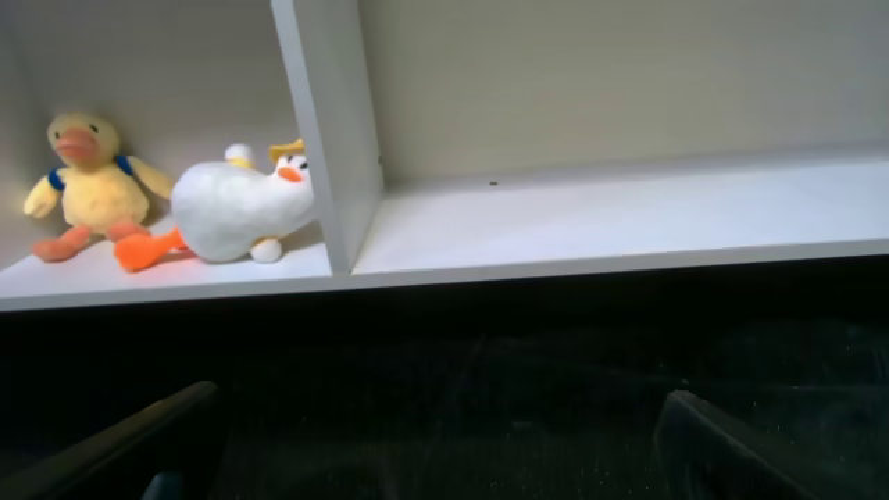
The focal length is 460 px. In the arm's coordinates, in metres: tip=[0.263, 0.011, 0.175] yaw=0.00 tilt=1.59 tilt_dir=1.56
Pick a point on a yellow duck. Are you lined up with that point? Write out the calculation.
Yellow duck: pixel (84, 175)
Going straight down, the gripper lands: below the image
Offset right in the image ≈ -0.326 m
Offset up in the image ≈ 0.308 m
Image right, in the arm's axes = (cos(yaw), sin(yaw)) = (cos(0.00), sin(0.00)) = (1.000, 0.000)
Image up, in the arm's axes = (-sin(yaw), cos(yaw)) = (0.000, 1.000)
Move = offset right · image right + offset up · image up = -0.326 · (1.000, 0.000) + 0.308 · (0.000, 1.000) = (-0.326, 0.308) m
Goal = tip + move = (0.263, 0.011) + (-0.326, 0.308) = (-0.063, 0.319) m
Distance to move = √((-0.326)² + 0.308²) = 0.448 m
Lined up (within 0.02 m)? 0.448 ≥ 0.02, so no
